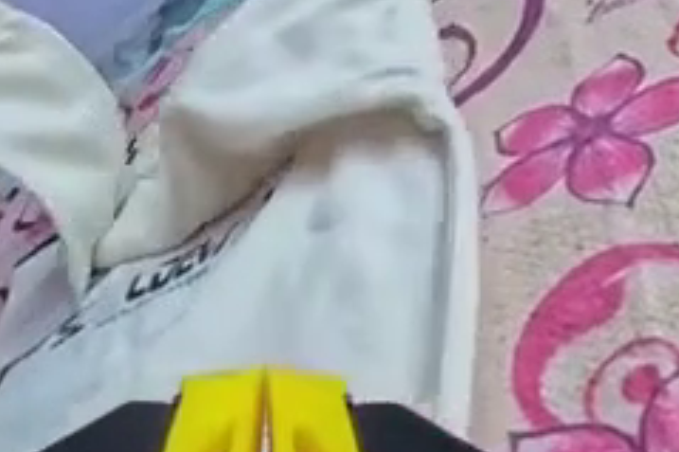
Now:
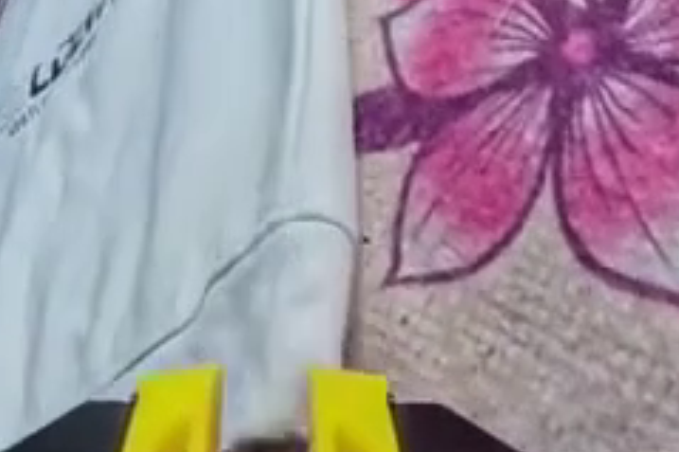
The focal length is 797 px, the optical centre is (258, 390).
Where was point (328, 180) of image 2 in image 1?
out of view
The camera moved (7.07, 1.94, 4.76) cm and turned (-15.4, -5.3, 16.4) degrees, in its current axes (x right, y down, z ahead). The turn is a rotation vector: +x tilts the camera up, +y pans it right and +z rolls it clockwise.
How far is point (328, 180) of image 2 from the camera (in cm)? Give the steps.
Same point in image 1: out of view, so can't triangulate
Estimated depth ~ 20.4 cm
